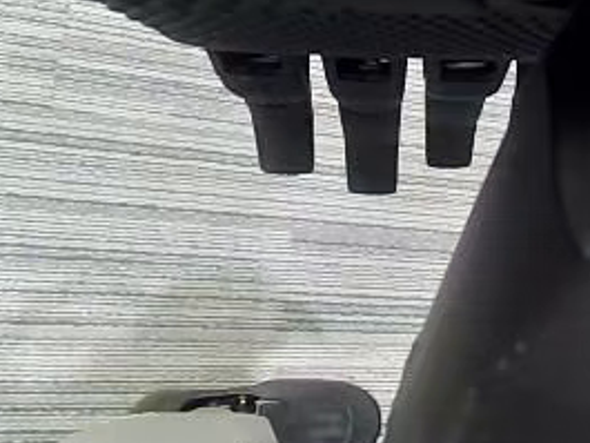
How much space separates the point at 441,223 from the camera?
2.075 ft

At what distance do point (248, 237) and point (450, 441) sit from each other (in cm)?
53.2

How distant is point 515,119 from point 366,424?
20.74 inches

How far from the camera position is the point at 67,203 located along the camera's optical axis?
1.987 ft

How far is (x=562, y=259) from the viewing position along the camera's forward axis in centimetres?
6.8

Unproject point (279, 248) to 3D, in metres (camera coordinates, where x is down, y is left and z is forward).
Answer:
(0.023, 0.012, 0.614)

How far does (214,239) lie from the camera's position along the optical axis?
61.0 cm

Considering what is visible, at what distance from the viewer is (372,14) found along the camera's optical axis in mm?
77

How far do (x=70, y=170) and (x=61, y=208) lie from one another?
3.2 centimetres

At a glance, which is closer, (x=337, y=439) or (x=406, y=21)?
(x=406, y=21)

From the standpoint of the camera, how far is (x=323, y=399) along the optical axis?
563mm

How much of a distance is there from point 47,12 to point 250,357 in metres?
0.344

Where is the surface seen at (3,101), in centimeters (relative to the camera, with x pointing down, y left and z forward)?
(-10.1, 23.3, 61.6)

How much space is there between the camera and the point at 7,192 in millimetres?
604

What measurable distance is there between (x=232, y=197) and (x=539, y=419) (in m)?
0.550

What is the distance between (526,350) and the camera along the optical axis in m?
0.074

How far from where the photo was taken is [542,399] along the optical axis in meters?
0.074

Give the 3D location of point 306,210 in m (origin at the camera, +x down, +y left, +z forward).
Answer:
(-0.010, -0.011, 0.621)

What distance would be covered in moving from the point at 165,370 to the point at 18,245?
0.152 metres
